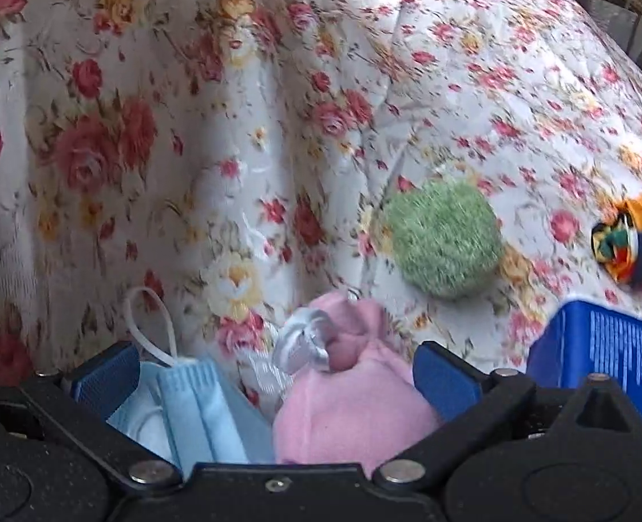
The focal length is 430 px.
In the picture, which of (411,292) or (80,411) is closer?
(80,411)

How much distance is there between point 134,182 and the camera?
153mm

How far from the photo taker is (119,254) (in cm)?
15.2

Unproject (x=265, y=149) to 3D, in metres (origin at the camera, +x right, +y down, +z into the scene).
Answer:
(-0.026, -0.053, 0.197)

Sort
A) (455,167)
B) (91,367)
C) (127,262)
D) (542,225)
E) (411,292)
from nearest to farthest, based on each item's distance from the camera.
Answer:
(91,367)
(127,262)
(411,292)
(542,225)
(455,167)

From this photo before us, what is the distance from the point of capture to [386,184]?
0.26 metres

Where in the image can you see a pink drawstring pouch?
(349, 388)

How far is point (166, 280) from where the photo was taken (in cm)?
17.6

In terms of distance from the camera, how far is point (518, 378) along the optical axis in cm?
9.1

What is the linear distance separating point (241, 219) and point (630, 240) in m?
0.22

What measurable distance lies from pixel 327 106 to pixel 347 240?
3.62 inches

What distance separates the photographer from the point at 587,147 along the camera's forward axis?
0.29 meters

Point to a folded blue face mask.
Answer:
(195,411)

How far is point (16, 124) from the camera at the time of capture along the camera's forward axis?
0.11m

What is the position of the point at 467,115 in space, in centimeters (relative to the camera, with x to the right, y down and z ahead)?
(12.0, -11.5, 31.7)

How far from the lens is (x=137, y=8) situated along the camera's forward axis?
0.15 meters

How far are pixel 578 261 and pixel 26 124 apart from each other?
290 millimetres

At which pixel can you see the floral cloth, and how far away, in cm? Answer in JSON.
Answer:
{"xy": [161, 131], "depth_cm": 16.5}

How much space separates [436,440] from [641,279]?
0.23 meters

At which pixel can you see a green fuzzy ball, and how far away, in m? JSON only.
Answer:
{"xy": [444, 240], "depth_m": 0.194}
